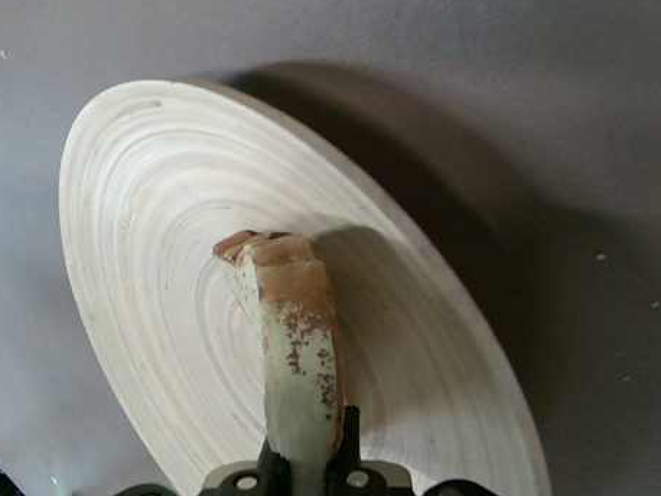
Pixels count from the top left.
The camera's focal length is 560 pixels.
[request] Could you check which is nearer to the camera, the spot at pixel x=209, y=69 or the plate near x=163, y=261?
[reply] The spot at pixel x=209, y=69.
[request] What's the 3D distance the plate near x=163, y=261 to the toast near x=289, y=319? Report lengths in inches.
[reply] Roughly 7.7in.
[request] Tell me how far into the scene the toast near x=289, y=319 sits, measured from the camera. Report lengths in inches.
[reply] Roughly 5.2in.
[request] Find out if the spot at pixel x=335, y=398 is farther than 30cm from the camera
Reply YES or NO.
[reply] NO.
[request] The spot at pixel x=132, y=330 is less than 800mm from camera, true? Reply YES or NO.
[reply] YES.
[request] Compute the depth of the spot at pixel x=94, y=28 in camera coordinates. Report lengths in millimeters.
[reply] Roughly 308mm.
